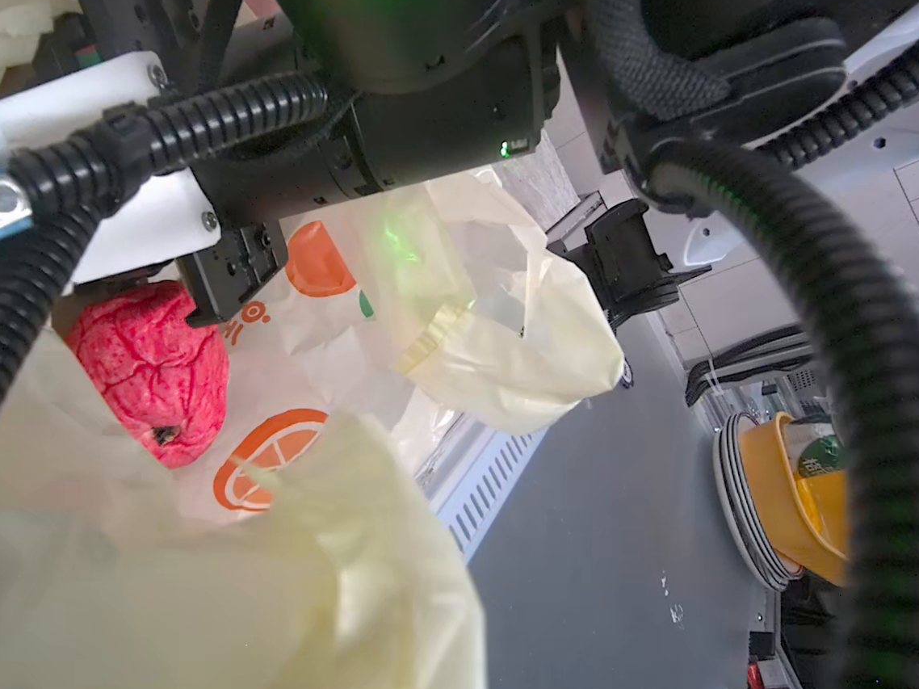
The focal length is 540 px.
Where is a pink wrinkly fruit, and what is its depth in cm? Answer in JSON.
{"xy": [156, 365], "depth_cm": 20.5}
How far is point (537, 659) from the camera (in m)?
0.378
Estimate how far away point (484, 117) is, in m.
0.149
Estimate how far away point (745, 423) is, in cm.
74.4
